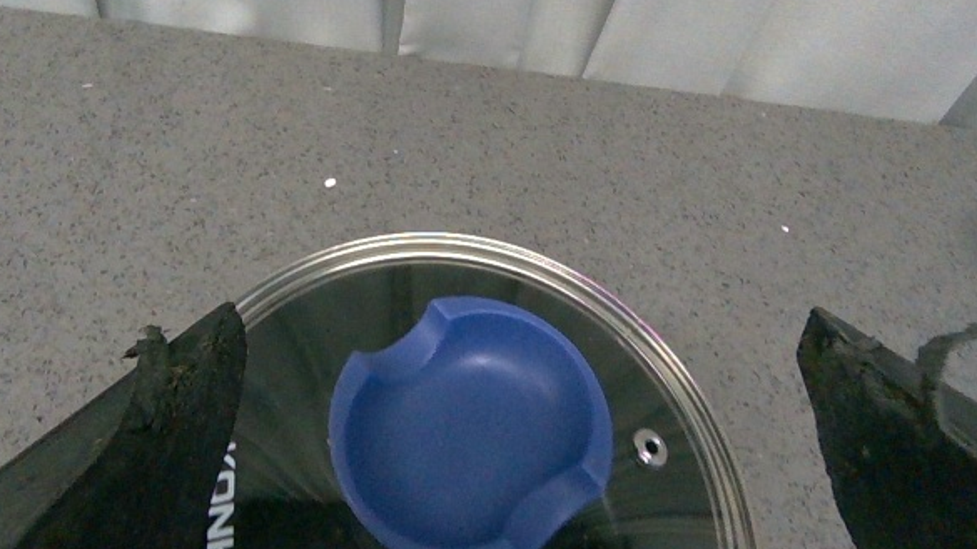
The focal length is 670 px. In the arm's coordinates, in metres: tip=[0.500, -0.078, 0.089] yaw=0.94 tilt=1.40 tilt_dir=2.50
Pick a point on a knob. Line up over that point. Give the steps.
Knob: at (473, 433)
Going straight down, the gripper lands at: (475, 493)
Offset right in the picture ≈ -0.001 m
Offset up in the picture ≈ 0.013 m
Picture right, in the arm's axes = (cos(yaw), sin(yaw)) = (cos(0.94), sin(0.94)) = (0.590, 0.808)
Picture up, in the arm's axes = (-sin(yaw), cos(yaw)) = (-0.808, 0.590)
Move = offset right × picture right + offset up × picture up = -0.001 × (0.590, 0.808) + 0.013 × (-0.808, 0.590) = (-0.011, 0.007) m
New position = tip + move = (0.500, -0.078) + (-0.011, 0.007) = (0.489, -0.071) m
Distance to move = √((-0.011)² + 0.007²) = 0.013 m
Lined up already (within 0.02 m)? 0.013 < 0.02, so yes
